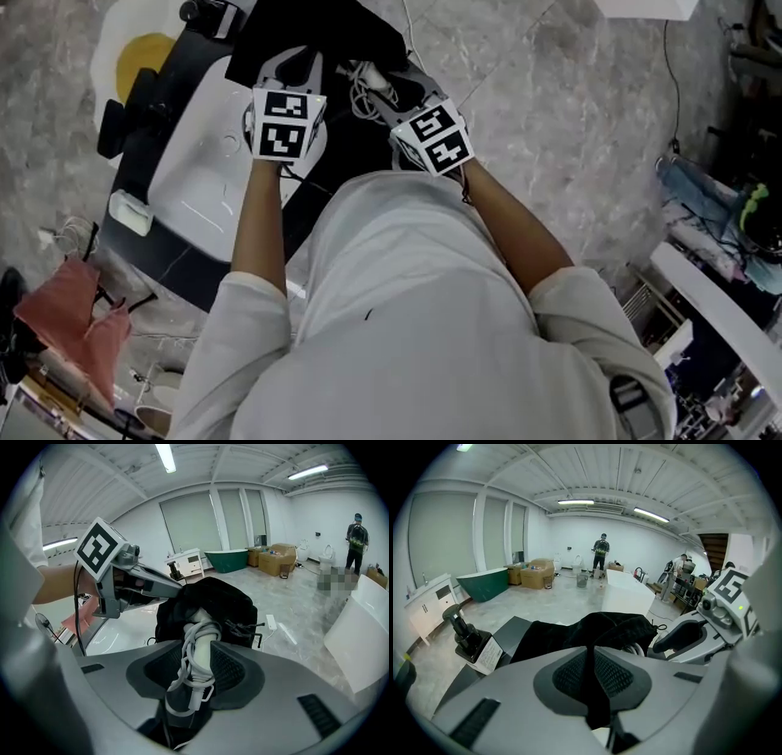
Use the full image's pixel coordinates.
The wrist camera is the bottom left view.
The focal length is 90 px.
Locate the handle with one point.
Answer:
(199, 641)

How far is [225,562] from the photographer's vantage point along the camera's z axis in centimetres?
230.4

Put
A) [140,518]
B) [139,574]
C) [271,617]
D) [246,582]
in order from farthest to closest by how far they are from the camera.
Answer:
[140,518] → [246,582] → [271,617] → [139,574]

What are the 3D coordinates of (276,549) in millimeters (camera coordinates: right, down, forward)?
(1966, -1136, 1673)

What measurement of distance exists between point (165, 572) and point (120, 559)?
10.217 ft

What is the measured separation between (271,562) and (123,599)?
99.08 inches

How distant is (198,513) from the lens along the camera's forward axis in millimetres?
2258

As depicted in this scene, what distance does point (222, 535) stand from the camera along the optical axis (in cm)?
250.3

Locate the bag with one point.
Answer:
(212,599)

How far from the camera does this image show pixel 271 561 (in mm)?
1668

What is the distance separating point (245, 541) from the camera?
2677mm

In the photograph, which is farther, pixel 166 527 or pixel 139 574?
pixel 166 527

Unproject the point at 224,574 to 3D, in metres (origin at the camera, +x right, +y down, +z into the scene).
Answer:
(0.804, -0.601, 2.451)

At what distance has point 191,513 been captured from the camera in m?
2.252

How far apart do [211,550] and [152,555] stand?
194.0cm

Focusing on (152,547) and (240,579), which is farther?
(152,547)

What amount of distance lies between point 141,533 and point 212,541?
2299 mm

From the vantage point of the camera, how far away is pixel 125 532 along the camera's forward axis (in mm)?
2230

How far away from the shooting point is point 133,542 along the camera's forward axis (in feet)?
7.960
